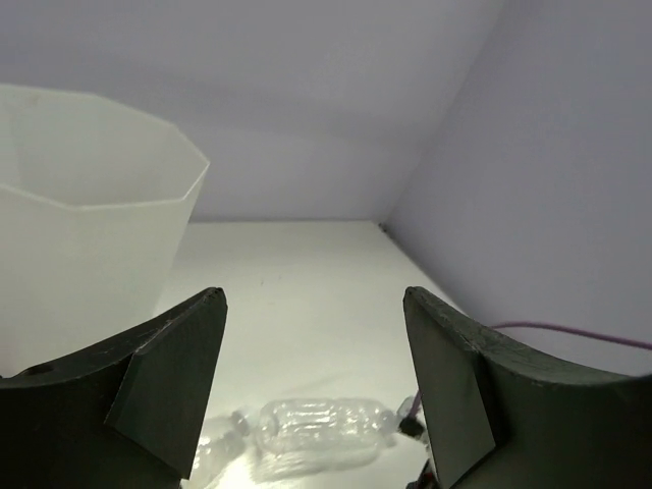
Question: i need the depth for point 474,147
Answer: 93.6 centimetres

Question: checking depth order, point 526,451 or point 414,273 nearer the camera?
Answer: point 526,451

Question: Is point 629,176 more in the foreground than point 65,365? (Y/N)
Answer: N

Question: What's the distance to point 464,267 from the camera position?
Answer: 97.3 centimetres

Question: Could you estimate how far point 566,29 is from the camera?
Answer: 76.2 centimetres

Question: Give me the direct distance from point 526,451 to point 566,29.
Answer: 94.1 centimetres

